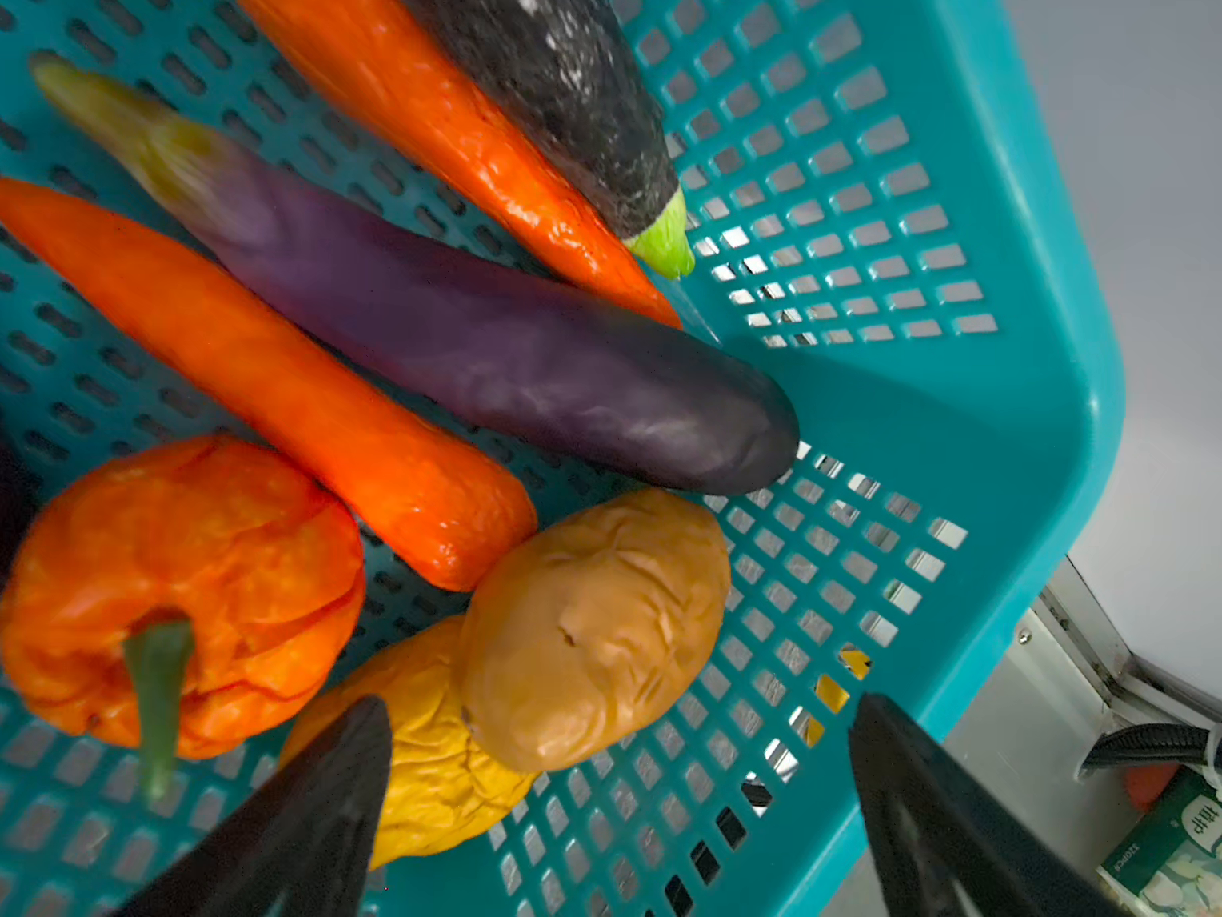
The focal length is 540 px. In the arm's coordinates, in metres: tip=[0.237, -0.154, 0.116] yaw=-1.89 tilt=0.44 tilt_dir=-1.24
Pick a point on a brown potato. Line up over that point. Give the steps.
Brown potato: at (593, 630)
Spot straight below the gripper: (576, 649)
Error right in the picture ≈ 0.005 m
Error up in the picture ≈ 0.002 m
Picture right, in the arm's axes = (cos(yaw), sin(yaw)) = (cos(-1.89), sin(-1.89)) = (-0.314, -0.949)
Picture up, in the arm's axes = (-sin(yaw), cos(yaw)) = (0.949, -0.314)
Move = error right × picture right + error up × picture up = 0.005 × (-0.314, -0.949) + 0.002 × (0.949, -0.314) = (0.000, -0.005) m
Target = tip + move = (0.237, -0.154) + (0.000, -0.005) = (0.237, -0.159) m
Length of the move = √(0.000² + (-0.005)²) = 0.005 m
Lined up before the move (within 0.02 m)? 0.005 < 0.02, so yes
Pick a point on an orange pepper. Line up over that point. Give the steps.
Orange pepper: at (193, 571)
Spot straight below the gripper: (576, 649)
Error right in the picture ≈ -0.072 m
Error up in the picture ≈ 0.018 m
Picture right, in the arm's axes = (cos(yaw), sin(yaw)) = (cos(-1.89), sin(-1.89)) = (-0.314, -0.949)
Picture up, in the arm's axes = (-sin(yaw), cos(yaw)) = (0.949, -0.314)
Move = error right × picture right + error up × picture up = -0.072 × (-0.314, -0.949) + 0.018 × (0.949, -0.314) = (0.040, 0.063) m
Target = tip + move = (0.237, -0.154) + (0.040, 0.063) = (0.277, -0.091) m
Length of the move = √(0.040² + 0.063²) = 0.075 m
Lined up before the move (within 0.02 m)? 0.075 ≥ 0.02, so no
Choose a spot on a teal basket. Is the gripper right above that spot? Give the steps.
Teal basket: at (1009, 374)
Spot straight below the gripper: (576, 649)
Error right in the picture ≈ 0.116 m
Error up in the picture ≈ 0.051 m
Picture right, in the arm's axes = (cos(yaw), sin(yaw)) = (cos(-1.89), sin(-1.89)) = (-0.314, -0.949)
Picture up, in the arm's axes = (-sin(yaw), cos(yaw)) = (0.949, -0.314)
Move = error right × picture right + error up × picture up = 0.116 × (-0.314, -0.949) + 0.051 × (0.949, -0.314) = (0.012, -0.126) m
Target = tip + move = (0.237, -0.154) + (0.012, -0.126) = (0.249, -0.280) m
Length of the move = √(0.012² + (-0.126)²) = 0.127 m
Lined up (within 0.02 m)? 0.127 ≥ 0.02, so no
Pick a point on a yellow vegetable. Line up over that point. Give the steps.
Yellow vegetable: at (427, 771)
Spot straight below the gripper: (576, 649)
Error right in the picture ≈ -0.032 m
Error up in the picture ≈ -0.047 m
Picture right, in the arm's axes = (cos(yaw), sin(yaw)) = (cos(-1.89), sin(-1.89)) = (-0.314, -0.949)
Picture up, in the arm's axes = (-sin(yaw), cos(yaw)) = (0.949, -0.314)
Move = error right × picture right + error up × picture up = -0.032 × (-0.314, -0.949) + (-0.047) × (0.949, -0.314) = (-0.035, 0.045) m
Target = tip + move = (0.237, -0.154) + (-0.035, 0.045) = (0.202, -0.109) m
Length of the move = √((-0.035)² + 0.045²) = 0.057 m
Lined up before the move (within 0.02 m)? 0.057 ≥ 0.02, so no
